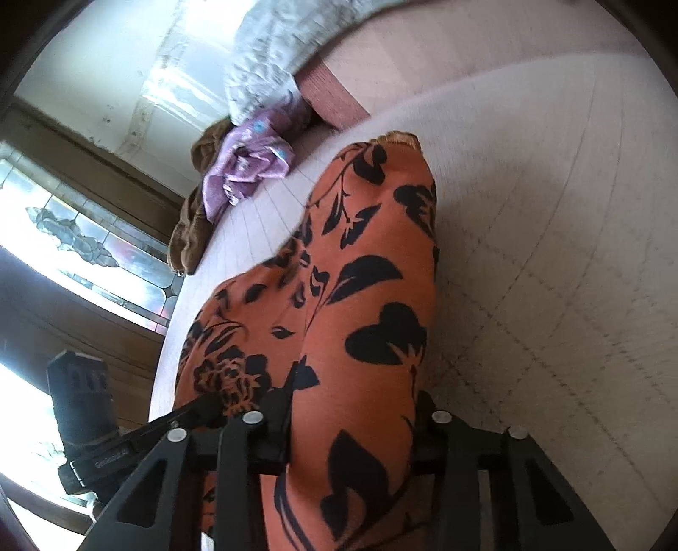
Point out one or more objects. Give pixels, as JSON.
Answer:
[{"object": "window", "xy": [85, 237]}]

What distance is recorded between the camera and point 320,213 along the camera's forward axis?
0.461 ft

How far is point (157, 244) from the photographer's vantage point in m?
0.849

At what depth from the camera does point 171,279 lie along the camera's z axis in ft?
2.899

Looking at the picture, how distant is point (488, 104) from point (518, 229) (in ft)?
0.585

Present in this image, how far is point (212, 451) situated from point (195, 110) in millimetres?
1040

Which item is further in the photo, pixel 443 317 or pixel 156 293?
pixel 156 293

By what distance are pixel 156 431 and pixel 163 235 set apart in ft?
3.344

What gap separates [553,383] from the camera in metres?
0.083

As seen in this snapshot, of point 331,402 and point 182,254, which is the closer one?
point 331,402

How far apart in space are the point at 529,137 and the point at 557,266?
0.124 m

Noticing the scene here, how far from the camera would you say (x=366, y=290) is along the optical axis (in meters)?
0.086

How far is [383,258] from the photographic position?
0.091 m

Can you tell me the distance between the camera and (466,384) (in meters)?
0.112

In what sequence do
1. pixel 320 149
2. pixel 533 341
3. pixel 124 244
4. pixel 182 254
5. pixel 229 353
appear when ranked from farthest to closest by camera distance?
pixel 124 244 → pixel 182 254 → pixel 320 149 → pixel 229 353 → pixel 533 341

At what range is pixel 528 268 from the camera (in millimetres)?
114

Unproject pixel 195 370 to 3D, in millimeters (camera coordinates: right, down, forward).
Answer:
(-112, 59, 173)

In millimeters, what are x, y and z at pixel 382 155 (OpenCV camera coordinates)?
(21, -68, 114)
